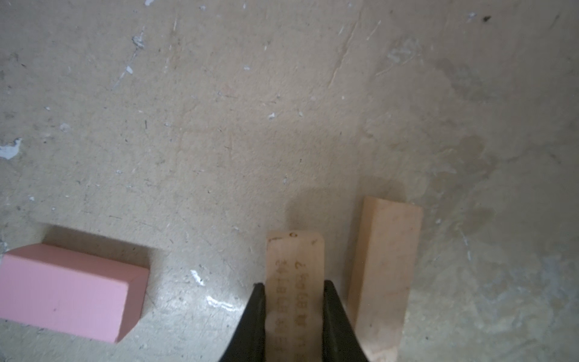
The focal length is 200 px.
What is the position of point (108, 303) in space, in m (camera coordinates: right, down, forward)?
(-0.085, 0.055, 0.096)

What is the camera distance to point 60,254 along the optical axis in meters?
0.10

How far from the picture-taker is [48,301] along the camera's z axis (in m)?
0.10

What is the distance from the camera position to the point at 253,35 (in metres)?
0.11

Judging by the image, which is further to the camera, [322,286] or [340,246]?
[340,246]

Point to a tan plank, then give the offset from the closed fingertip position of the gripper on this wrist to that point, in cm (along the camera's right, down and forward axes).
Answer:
[294, 256], offset (0.3, -2.2, -1.4)

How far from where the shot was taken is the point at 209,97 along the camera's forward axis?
10.9 cm

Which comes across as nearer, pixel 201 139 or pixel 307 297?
pixel 307 297

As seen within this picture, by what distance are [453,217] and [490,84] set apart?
0.07 metres

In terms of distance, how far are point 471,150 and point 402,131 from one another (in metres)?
0.04

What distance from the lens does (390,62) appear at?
0.11 m

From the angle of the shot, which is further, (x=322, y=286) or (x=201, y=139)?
(x=201, y=139)

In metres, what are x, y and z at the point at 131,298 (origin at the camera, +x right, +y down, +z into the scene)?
(-0.077, 0.054, 0.099)

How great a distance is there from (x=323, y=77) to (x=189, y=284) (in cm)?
12.9

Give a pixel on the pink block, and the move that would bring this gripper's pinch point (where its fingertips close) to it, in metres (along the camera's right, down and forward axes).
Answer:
[71, 297], offset (-0.101, 0.001, 0.001)

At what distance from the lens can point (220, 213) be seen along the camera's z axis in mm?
111

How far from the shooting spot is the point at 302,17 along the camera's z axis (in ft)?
0.36

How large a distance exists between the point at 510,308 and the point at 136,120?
232mm

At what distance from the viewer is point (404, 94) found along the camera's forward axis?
11.2 cm
